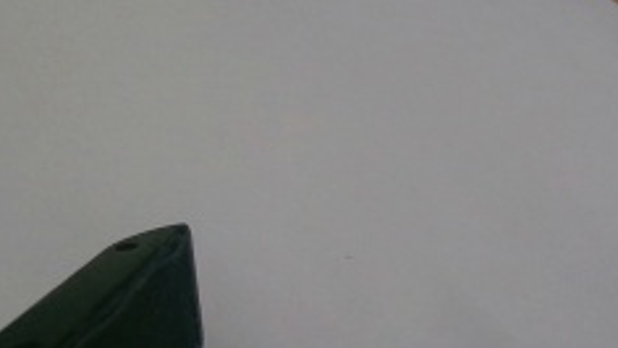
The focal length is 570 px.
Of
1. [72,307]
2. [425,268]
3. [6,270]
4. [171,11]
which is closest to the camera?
[72,307]

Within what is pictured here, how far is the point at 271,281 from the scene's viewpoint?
16.4 centimetres

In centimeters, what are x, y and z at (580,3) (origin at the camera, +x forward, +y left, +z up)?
(39.2, -19.6, 12.4)

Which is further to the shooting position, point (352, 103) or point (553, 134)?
point (553, 134)

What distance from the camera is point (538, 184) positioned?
8.93 inches

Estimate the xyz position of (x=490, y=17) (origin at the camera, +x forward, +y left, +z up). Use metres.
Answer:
(0.334, -0.109, 0.095)

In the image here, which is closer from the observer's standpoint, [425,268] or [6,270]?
[6,270]

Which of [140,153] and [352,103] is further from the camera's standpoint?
[352,103]

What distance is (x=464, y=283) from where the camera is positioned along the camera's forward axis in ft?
0.59

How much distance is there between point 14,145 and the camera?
18.1 centimetres

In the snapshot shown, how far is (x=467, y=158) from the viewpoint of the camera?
0.23 meters

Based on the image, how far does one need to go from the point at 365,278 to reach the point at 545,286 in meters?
0.07

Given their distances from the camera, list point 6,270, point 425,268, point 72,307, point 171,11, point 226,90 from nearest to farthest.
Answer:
point 72,307
point 6,270
point 425,268
point 226,90
point 171,11

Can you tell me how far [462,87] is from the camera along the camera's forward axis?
10.49 inches

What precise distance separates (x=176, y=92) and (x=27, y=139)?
0.05 metres

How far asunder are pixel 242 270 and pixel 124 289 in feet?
0.30

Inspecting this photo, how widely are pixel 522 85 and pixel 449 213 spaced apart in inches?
4.67

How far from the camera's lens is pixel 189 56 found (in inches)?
9.17

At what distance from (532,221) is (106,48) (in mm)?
171

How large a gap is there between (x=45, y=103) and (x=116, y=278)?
0.14 meters

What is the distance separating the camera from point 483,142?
239mm

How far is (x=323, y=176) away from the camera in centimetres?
20.1

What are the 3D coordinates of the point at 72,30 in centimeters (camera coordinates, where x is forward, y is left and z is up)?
(22.7, 8.4, 5.2)
